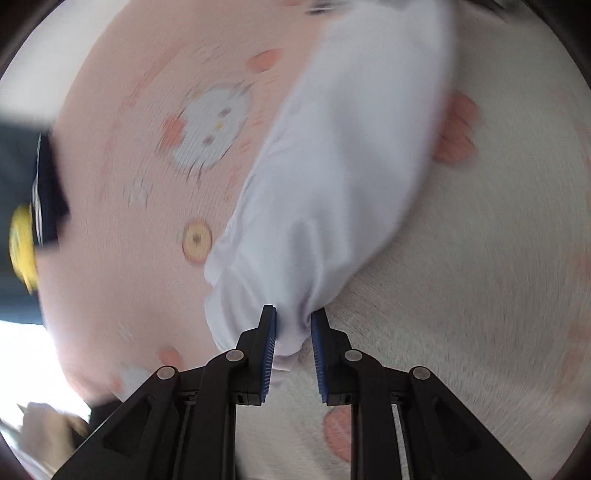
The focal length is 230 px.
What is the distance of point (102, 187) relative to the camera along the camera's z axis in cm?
33.0

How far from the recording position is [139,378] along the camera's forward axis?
0.46 metres

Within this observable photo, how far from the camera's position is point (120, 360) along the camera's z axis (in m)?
0.46

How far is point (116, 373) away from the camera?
45.1 centimetres

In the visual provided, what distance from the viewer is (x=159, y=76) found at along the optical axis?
0.29 metres

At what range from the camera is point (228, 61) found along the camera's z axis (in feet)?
1.04
